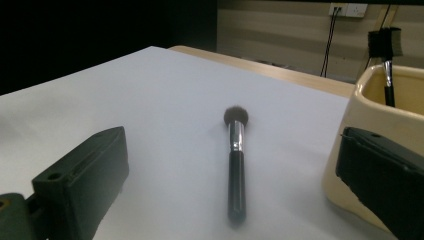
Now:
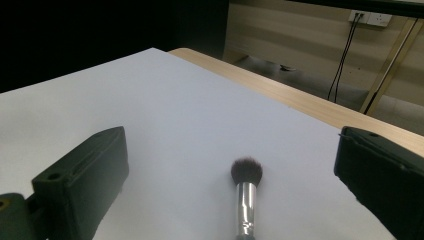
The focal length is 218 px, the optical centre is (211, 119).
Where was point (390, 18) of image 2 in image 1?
[366, 8]
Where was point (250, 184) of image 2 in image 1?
[239, 122]
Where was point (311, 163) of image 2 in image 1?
[288, 111]
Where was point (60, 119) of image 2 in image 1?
[81, 101]
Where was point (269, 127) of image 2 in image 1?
[254, 92]
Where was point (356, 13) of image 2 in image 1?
[334, 7]
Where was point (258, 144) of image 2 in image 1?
[245, 103]
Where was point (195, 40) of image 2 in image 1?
[189, 44]
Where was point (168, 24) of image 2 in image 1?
[163, 30]
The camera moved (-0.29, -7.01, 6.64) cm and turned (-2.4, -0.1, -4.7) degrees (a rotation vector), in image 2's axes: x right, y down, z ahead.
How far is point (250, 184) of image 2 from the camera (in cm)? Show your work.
Same point in image 1: (239, 122)
Lens distortion: small
Corrected for the turn = (239, 122) rotated by (2.4, 0.1, 4.7) degrees = (239, 115)
Shift in y = 115 − 184 = -69 px
Pixels from centre = 115 − 119 = -4 px
Depth = (focal length × move down − pixels from centre × move ahead) ÷ shift = (218 × (-7.01) − (-4) × 6.64) ÷ (-69) = (-1528.18 − (-26.56)) ÷ (-69) = -1501.62 ÷ (-69) = 21.8 cm
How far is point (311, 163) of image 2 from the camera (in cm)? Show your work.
Same point in image 1: (288, 111)
Lens distortion: small
Corrected for the turn = (288, 111) rotated by (2.4, 0.1, 4.7) degrees = (289, 108)
Shift in y = 108 − 163 = -55 px
Pixels from centre = 108 − 119 = -11 px
Depth = (focal length × move down − pixels from centre × move ahead) ÷ shift = (218 × (-7.01) − (-11) × 6.64) ÷ (-55) = (-1528.18 − (-73.04)) ÷ (-55) = -1455.14 ÷ (-55) = 26.5 cm
